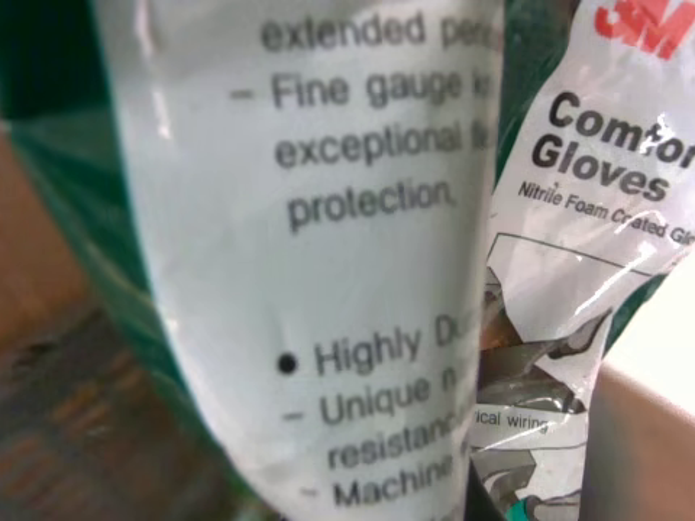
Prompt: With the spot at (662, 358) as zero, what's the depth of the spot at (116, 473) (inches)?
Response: Roughly -9.9 inches.

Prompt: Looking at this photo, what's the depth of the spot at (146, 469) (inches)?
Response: Roughly 13.3 inches.

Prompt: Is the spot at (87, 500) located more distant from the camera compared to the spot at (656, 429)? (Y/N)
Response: N.

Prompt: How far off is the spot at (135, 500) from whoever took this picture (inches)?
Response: Roughly 13.2 inches.

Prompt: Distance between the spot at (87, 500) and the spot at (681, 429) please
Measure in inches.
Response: Roughly 24.2 inches.

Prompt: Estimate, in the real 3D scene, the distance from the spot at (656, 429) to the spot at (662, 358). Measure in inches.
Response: Roughly 3.6 inches.

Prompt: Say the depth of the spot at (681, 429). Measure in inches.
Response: Roughly 21.0 inches.

